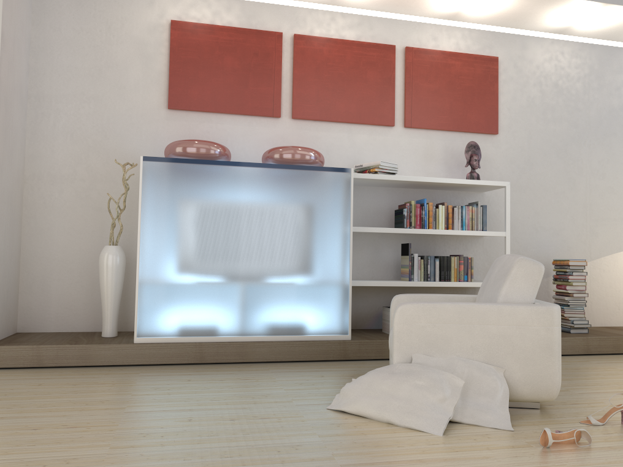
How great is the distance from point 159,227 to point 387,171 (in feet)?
6.69

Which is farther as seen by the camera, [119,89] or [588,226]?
[588,226]

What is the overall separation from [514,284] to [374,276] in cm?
217

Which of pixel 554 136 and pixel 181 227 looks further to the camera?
pixel 554 136

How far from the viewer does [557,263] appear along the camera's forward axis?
5277 millimetres

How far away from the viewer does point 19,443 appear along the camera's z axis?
7.56ft

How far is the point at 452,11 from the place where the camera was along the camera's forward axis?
5266 mm

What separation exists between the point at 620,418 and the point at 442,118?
329 centimetres

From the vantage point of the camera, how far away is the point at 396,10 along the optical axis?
5.27m

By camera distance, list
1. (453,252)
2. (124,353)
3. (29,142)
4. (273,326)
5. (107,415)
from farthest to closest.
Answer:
(453,252) > (29,142) > (273,326) > (124,353) > (107,415)

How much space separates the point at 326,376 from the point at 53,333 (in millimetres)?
2340

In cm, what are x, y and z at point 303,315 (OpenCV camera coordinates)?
(-6, 65, 430)

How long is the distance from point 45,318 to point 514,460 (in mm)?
3805

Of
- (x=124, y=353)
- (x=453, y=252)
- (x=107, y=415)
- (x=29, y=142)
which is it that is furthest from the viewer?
(x=453, y=252)

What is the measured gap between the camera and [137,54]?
15.6 ft

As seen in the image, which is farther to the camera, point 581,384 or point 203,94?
point 203,94

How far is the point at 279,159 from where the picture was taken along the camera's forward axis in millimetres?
4444

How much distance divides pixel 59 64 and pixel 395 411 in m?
3.96

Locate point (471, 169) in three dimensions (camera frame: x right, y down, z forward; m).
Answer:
(1.52, -0.61, 5.16)

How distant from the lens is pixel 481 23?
18.1 ft

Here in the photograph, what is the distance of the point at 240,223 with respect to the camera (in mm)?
4226

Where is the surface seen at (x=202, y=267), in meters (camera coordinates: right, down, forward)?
(-0.83, 0.26, 4.14)

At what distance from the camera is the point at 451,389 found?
273 centimetres
